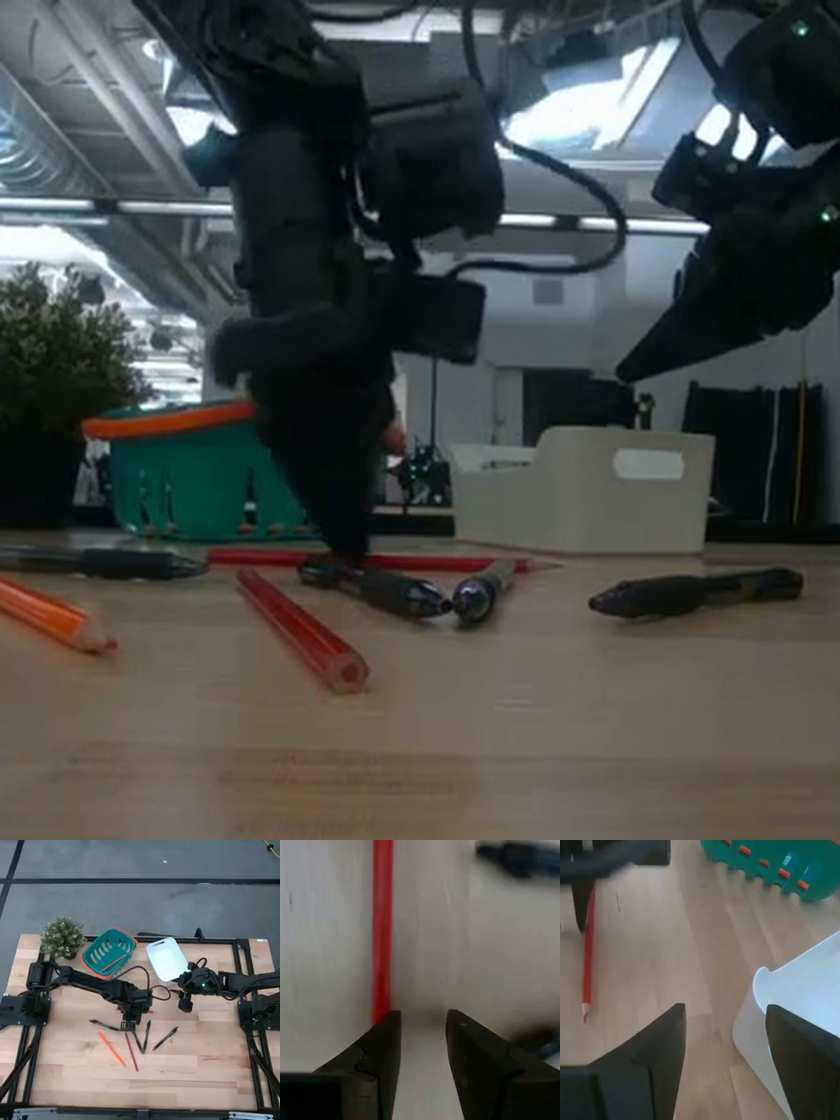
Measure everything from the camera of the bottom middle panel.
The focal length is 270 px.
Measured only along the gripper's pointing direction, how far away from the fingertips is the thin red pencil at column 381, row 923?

1.0cm

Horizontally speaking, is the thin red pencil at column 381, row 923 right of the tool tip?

Nope

